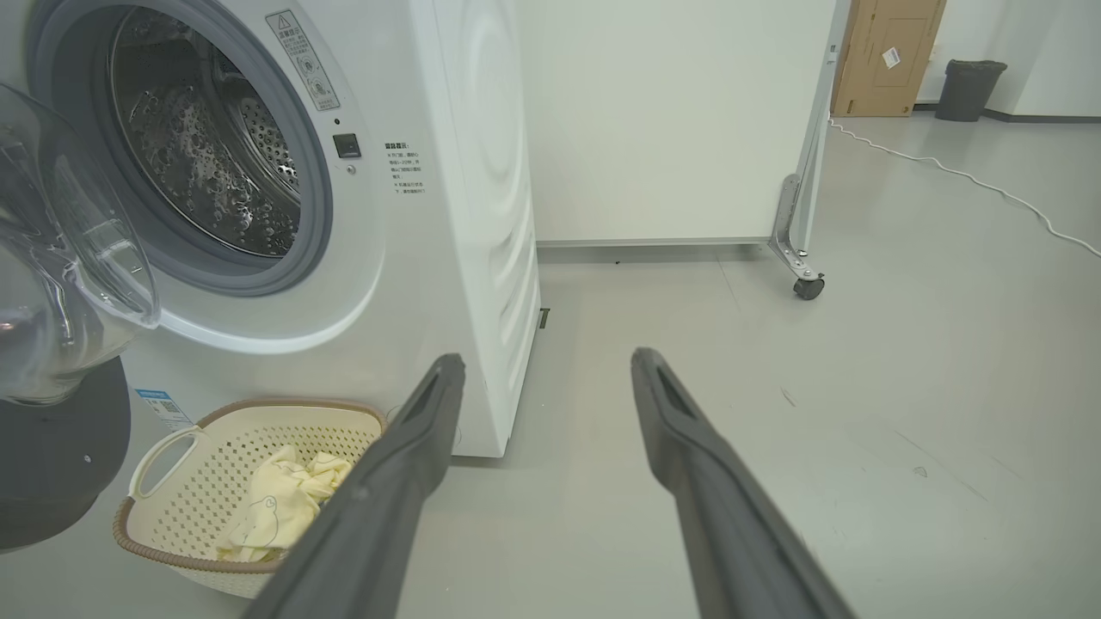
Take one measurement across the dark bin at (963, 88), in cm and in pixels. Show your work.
True size ≈ 23.9 cm
Opposite edges: (944, 84), (990, 95)
Apparent size = √((990 - 944)² + (95 - 84)²) = 47 px
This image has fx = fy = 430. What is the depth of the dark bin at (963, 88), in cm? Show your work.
Distance from the camera = focal length · true size / apparent size = 430 · 23.9 / 47 = 218.7 cm
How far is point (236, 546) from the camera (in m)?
0.465
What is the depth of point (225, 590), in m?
0.460
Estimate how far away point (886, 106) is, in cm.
245.8
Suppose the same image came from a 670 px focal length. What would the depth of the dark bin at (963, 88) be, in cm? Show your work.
Distance from the camera = focal length · true size / apparent size = 670 · 23.9 / 47 = 340.7 cm
